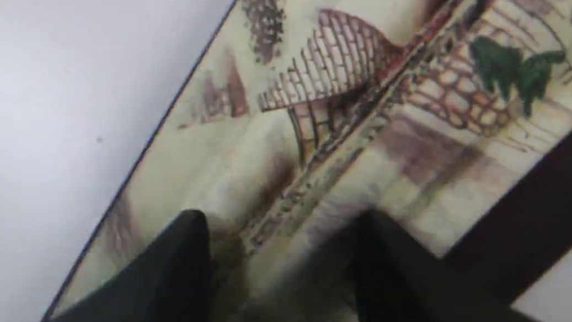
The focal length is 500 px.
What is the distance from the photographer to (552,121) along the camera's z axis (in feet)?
0.39

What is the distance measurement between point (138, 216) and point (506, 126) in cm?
9.0

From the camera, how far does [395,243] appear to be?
0.10m

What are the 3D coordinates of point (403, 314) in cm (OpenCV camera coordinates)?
(1.9, 2.5, 8.4)

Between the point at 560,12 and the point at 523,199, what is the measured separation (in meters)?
0.04

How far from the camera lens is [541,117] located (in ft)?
0.39

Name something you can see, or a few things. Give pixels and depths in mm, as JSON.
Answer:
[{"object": "fan", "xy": [344, 72], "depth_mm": 117}]

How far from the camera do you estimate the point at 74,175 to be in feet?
0.40

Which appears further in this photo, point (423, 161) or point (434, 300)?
point (423, 161)

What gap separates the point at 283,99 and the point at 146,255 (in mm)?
48

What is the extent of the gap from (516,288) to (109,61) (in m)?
0.12

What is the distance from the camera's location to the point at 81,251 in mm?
122

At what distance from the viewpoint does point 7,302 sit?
119 millimetres

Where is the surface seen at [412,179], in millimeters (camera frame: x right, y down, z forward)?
(30, 4, 118)

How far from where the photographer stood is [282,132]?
119mm

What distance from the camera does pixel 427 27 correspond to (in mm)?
114

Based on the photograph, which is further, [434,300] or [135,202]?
[135,202]
